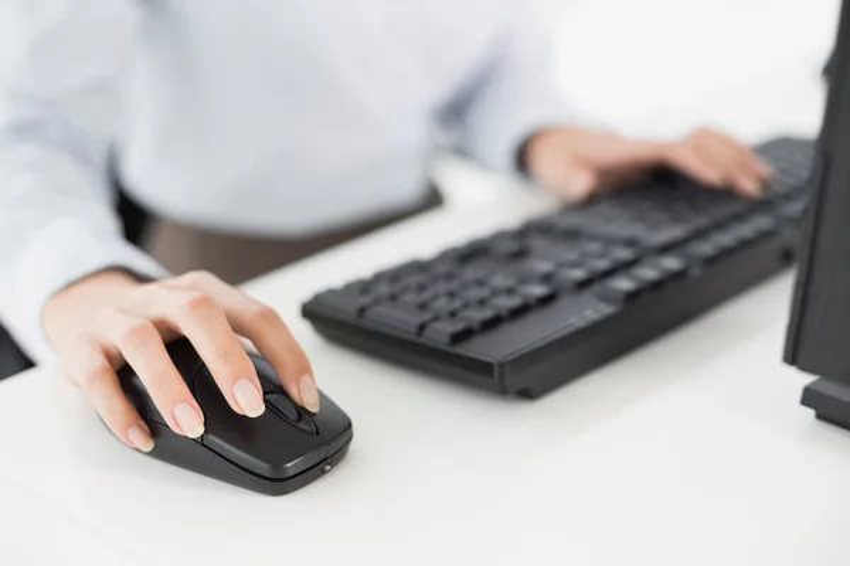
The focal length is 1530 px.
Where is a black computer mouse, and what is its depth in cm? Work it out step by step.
Pixel: (242, 437)
Endpoints: (123, 389), (342, 457)
Size in pixels = √((342 - 123)² + (457 - 389)²) = 229 px
True size ≈ 10.0 cm
Depth = focal length × true size / size in pixels = 1530 × 10.0 / 229 = 66.8 cm
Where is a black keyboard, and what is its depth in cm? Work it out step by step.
Pixel: (575, 279)
Endpoints: (329, 338), (805, 207)
Size in pixels = √((805 - 329)² + (338 - 207)²) = 494 px
True size ≈ 25.6 cm
Depth = focal length × true size / size in pixels = 1530 × 25.6 / 494 = 79.3 cm
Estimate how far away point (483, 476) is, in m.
0.669
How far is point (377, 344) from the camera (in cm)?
76.3
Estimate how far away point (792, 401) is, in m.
0.725
